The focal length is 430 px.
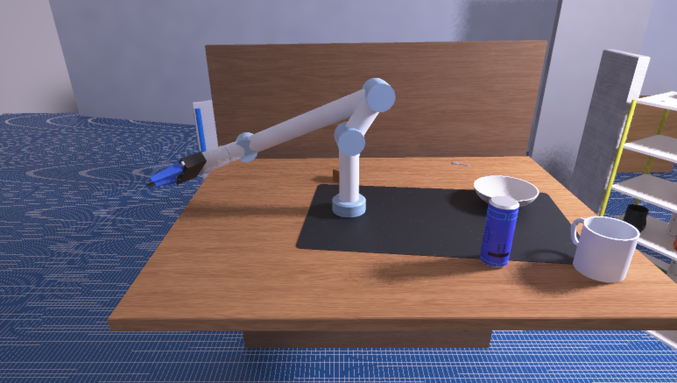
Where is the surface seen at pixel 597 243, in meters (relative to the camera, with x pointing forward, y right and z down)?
(0.780, 0.465, 0.093)

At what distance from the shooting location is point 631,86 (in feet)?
5.702

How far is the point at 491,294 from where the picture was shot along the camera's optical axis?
2.517 ft

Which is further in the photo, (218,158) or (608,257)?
(218,158)

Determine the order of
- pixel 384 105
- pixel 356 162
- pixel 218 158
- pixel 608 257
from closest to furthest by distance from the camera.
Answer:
pixel 608 257
pixel 384 105
pixel 356 162
pixel 218 158

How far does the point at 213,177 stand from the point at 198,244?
0.373 metres

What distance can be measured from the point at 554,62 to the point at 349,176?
2.063 m

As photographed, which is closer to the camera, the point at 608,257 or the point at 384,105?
the point at 608,257

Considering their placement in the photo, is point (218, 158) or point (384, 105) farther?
point (218, 158)

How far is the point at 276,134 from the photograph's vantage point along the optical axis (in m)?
1.063

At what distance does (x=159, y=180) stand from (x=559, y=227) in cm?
92.1

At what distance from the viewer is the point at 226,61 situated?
51.68 inches

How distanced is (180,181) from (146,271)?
269mm

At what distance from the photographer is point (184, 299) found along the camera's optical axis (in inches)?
29.82

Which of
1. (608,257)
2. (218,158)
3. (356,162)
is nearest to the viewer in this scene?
(608,257)

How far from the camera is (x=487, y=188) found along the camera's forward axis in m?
1.135

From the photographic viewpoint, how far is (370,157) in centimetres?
144.7

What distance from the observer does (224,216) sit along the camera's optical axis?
103.6cm

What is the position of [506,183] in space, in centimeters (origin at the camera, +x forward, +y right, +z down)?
(114.0, 44.2, -2.1)

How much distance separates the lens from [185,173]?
99.4cm

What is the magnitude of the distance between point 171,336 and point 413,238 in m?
1.402

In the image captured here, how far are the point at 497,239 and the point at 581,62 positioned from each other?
2.183m

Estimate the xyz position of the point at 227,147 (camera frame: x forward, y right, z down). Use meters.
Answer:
(1.084, -0.283, -0.111)
